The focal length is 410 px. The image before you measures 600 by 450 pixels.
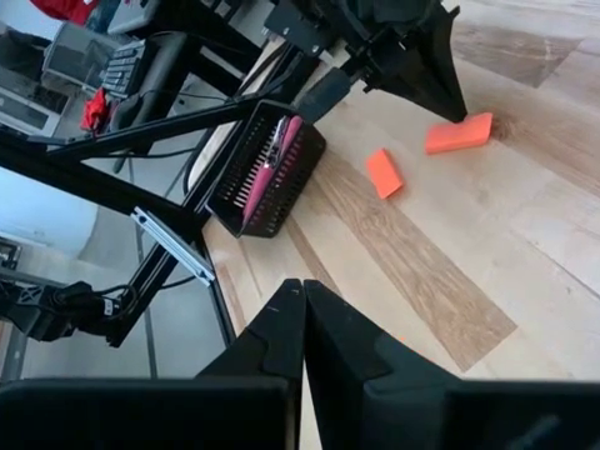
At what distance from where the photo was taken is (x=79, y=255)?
4.213m

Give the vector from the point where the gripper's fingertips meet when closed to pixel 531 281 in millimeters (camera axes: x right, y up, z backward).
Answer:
(145, -17, -159)

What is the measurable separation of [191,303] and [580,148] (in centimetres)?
220.8

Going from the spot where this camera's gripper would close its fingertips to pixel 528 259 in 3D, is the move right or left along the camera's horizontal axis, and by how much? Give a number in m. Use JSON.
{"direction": "right", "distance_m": 0.146}

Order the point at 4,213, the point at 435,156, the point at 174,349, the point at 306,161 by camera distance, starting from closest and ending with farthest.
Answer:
the point at 435,156, the point at 306,161, the point at 174,349, the point at 4,213

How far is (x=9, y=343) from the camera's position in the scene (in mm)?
3452

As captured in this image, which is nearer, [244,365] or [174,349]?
[244,365]

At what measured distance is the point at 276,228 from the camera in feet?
1.549

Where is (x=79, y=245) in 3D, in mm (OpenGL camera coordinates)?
(-2237, -209, -3919)

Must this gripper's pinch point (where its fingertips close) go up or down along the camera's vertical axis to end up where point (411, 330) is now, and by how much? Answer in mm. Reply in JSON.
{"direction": "down", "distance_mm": 61}

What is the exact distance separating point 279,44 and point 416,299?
47.5 centimetres

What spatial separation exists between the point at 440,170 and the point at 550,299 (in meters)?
0.132

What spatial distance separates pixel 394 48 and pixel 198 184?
1.317ft

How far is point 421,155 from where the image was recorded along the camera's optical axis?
14.46 inches

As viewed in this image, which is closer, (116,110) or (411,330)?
(411,330)

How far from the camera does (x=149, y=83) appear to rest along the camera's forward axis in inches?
36.03

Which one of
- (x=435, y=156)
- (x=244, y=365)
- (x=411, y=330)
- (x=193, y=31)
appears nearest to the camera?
(x=244, y=365)

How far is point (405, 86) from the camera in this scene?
32.9 centimetres

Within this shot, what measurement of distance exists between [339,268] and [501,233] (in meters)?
0.145

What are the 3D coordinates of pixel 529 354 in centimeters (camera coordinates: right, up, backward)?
(13.7, -7.8, -25.5)

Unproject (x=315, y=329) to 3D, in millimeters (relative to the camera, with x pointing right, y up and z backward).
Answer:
(3, -22, -85)

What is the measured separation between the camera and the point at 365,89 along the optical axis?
339 mm

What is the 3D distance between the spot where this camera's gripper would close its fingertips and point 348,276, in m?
0.274

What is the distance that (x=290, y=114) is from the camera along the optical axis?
1.489 ft

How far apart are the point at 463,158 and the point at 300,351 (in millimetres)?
307

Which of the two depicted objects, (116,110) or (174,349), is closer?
(116,110)

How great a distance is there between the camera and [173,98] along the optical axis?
0.915 metres
